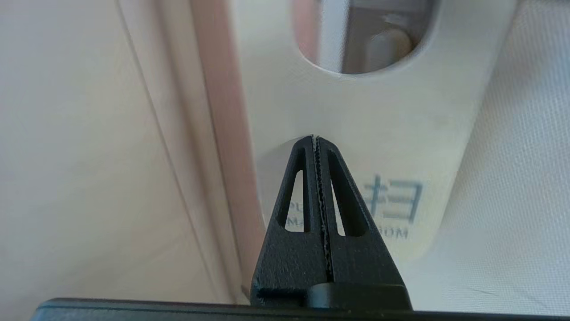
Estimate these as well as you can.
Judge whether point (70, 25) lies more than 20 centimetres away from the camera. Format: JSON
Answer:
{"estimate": true}
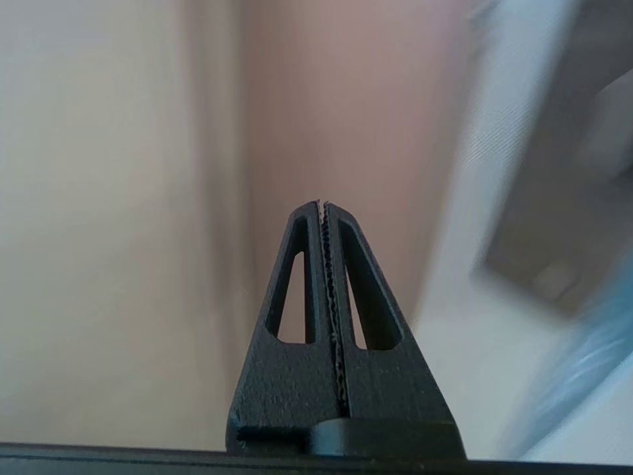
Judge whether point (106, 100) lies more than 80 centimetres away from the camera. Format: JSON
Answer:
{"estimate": false}
